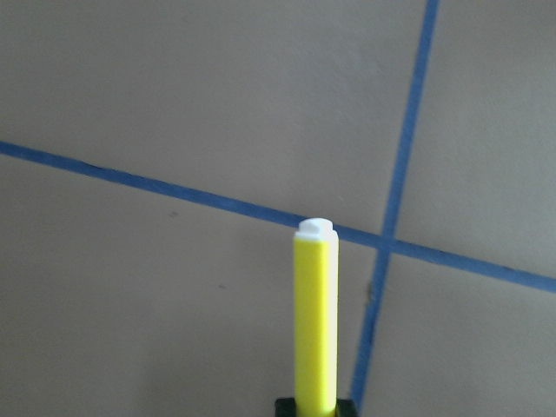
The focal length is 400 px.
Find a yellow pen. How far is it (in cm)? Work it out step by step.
Pixel: (315, 239)
Edge pixels: (294, 317), (336, 317)
Span in pixels = 336 − 294 = 42 px
True span ≈ 1.3 cm
Distance = focal length × true span ÷ span in pixels = 400 × 1.3 ÷ 42 = 12.4 cm
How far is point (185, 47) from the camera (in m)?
0.331
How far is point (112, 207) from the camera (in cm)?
30.8
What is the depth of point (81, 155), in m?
0.317
